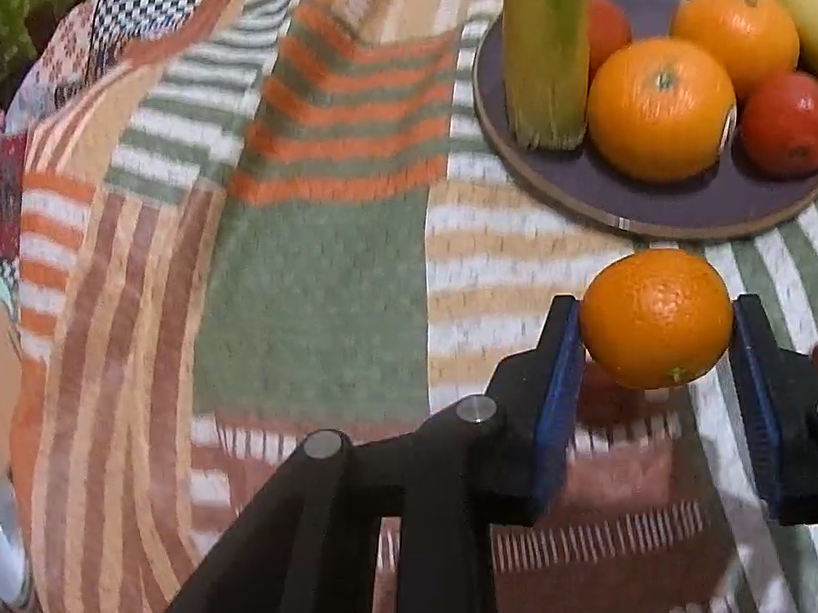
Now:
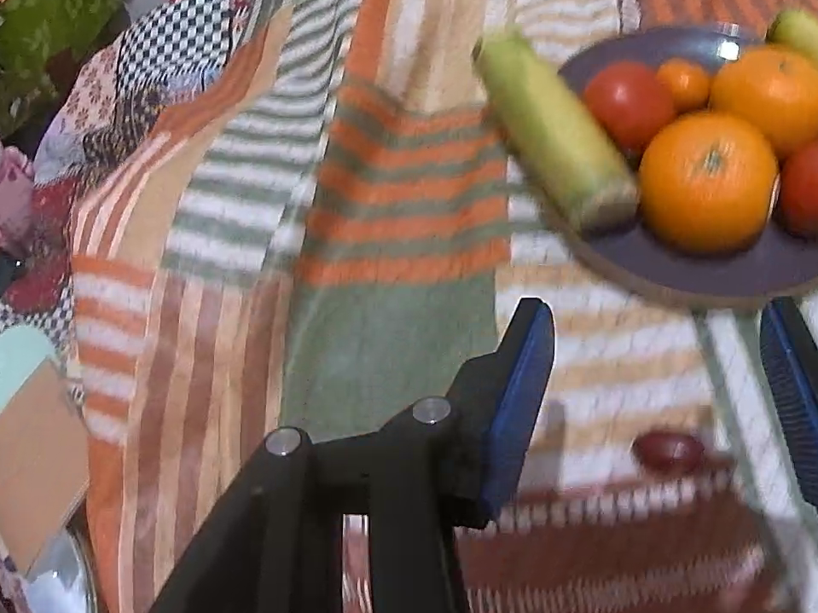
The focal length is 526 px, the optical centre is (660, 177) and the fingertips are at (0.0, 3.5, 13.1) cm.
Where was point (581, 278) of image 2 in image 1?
[519, 200]
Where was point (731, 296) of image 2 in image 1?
[679, 227]
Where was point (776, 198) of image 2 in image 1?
[733, 127]
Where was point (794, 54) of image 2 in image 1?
out of view
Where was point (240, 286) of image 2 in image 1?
[176, 203]
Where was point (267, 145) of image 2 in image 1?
[222, 70]
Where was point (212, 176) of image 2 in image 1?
[164, 97]
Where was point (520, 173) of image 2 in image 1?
[467, 97]
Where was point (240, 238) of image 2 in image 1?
[182, 156]
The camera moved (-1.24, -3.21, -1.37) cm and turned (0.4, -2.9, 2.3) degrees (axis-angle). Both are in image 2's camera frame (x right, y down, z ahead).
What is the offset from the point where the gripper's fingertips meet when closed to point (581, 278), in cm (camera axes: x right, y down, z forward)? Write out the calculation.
In image 1: (519, 200)
Lens distortion: small
With the camera's turn undone = (519, 200) rotated by (-0.4, 2.9, -2.3) degrees = (548, 208)
Disparity in y = 208 − 278 = -70 px
Pixels from centre = 208 − 177 = 31 px
Depth = (focal length × move down − pixels from centre × move ahead) / disparity = (526 × (-3.21) − 31 × (-1.37)) / (-70) = (-1688.46 − (-42.47)) / (-70) = -1645.99 / (-70) = 23.5 cm
Right of the camera = (x − centre x) × depth / focal length = (581 − 660) × 23.5 / 526 = -3.5 cm
Down from the camera = (y − centre y) × depth / focal length = (278 − 177) × 23.5 / 526 = 4.5 cm
From the fingertips = (right, down, depth) − fingertips = (-3.5, 4.5, 23.5) − (0.0, 3.5, 13.1) = (-3.5, 1.0, 10.4) cm
Between the fingers? no
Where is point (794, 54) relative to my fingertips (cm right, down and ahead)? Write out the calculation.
In image 1: out of view, so can't triangulate
Depth ≈ 27.5 cm
Right of the camera ≈ 7.3 cm
Down from the camera ≈ -6.7 cm
From the fingertips = (right, down, depth) − fingertips = (7.3, -6.7, 27.5) − (0.0, 3.5, 13.1) = (7.3, -10.2, 14.4) cm
Between the fingers? no
